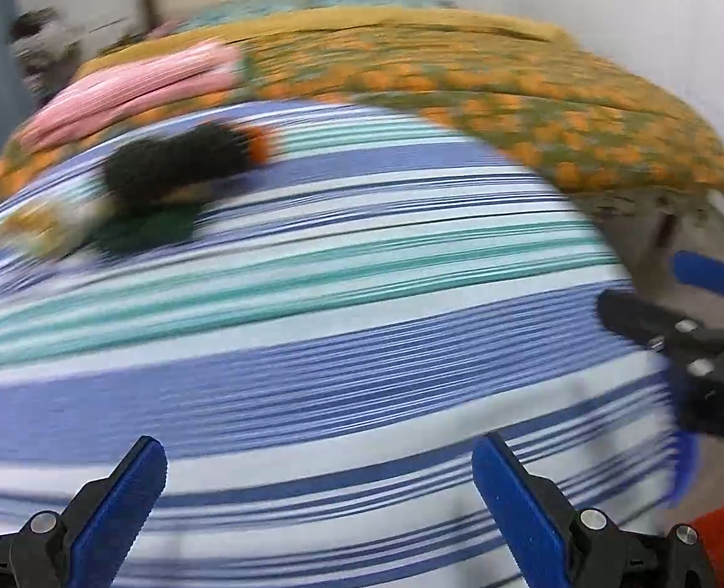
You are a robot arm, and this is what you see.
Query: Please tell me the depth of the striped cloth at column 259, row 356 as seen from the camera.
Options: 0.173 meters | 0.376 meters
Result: 0.173 meters
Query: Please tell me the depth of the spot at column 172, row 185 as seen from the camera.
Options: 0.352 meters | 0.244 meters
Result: 0.244 meters
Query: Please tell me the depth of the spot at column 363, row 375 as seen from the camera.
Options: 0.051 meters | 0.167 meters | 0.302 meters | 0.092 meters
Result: 0.167 meters
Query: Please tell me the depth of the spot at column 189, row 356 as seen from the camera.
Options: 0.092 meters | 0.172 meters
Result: 0.172 meters
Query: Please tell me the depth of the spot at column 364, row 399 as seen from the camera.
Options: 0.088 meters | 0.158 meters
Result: 0.158 meters
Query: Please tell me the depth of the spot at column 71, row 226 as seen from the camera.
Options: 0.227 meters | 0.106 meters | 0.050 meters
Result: 0.227 meters
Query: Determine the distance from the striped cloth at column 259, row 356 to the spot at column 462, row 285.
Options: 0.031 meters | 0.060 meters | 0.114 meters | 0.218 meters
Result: 0.114 meters
